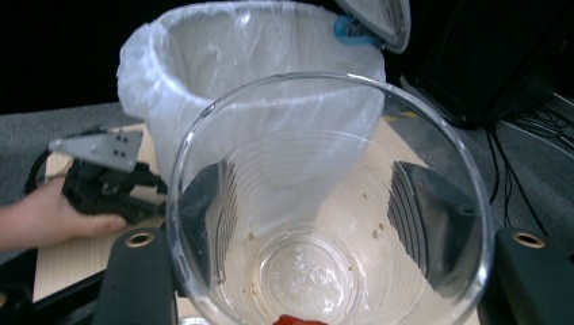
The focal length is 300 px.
Question: Depth estimate for the surface at column 524, row 58, please. Give it in feet.
Answer: 4.3 feet

Question: Depth estimate for the surface at column 471, row 87, please. Give it in feet.
Answer: 5.0 feet

Question: Depth estimate for the surface at column 557, row 214, please. Give it in feet.
Answer: 4.4 feet

Question: Depth estimate for the surface at column 305, row 57, please. Give it in feet.
Answer: 1.2 feet

